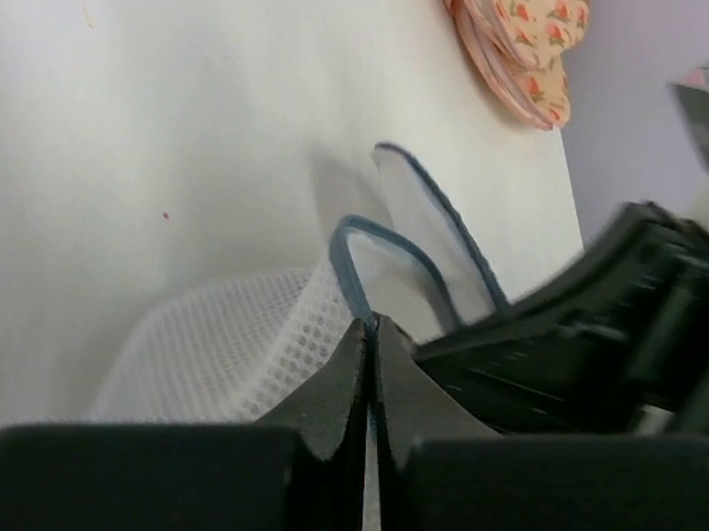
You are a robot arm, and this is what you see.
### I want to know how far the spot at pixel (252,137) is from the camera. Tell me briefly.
The camera is 316 mm from the spot at pixel (252,137).

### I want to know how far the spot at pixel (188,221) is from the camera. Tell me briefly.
The camera is 279 mm from the spot at pixel (188,221).

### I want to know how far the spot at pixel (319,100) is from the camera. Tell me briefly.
The camera is 361 mm from the spot at pixel (319,100).

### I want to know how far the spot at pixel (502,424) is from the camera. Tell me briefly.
The camera is 207 mm from the spot at pixel (502,424).

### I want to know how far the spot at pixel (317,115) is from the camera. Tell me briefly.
The camera is 357 mm from the spot at pixel (317,115).

